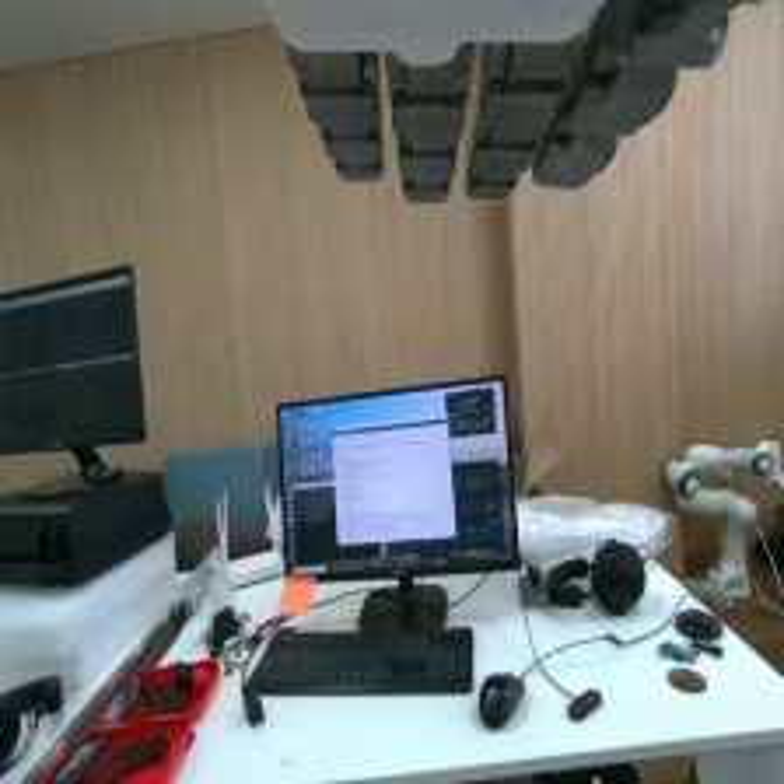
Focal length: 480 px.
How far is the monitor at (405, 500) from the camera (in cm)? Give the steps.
True span ~ 53.4 cm
Endpoints: (283, 512), (513, 490)
Span in pixels = sqrt((513 - 283)**2 + (512 - 490)**2) = 231 px
Depth = focal length * true span / span in pixels = 480 * 53.4 / 231 = 111.0 cm
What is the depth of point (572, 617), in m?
1.02
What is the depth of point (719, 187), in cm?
257.8
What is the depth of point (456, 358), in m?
2.76
